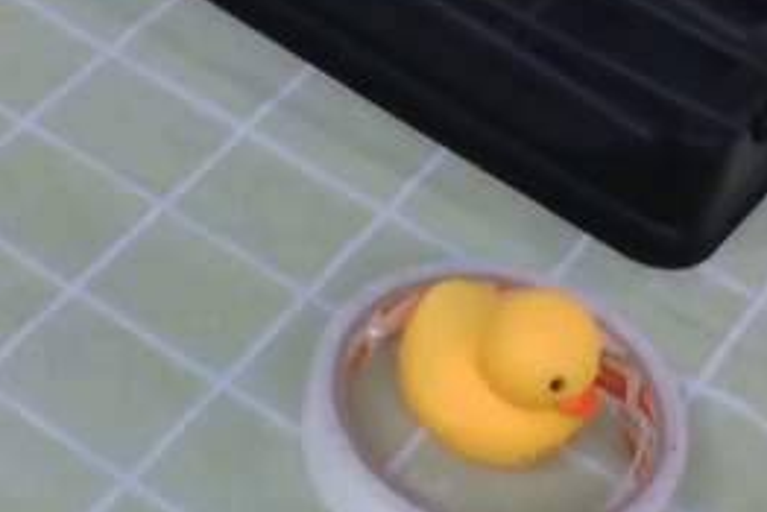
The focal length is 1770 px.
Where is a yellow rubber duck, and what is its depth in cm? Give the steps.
Location: (499, 364)
Opposite edges: (400, 361), (592, 386)
Apparent size = sqrt((592 - 400)^2 + (386 - 361)^2) = 194 px
Physical size ≈ 4.4 cm
Distance = focal length * physical size / apparent size = 1770 * 4.4 / 194 = 40.1 cm
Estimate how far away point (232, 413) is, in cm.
41.2
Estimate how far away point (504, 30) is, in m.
0.45
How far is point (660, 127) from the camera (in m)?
0.43
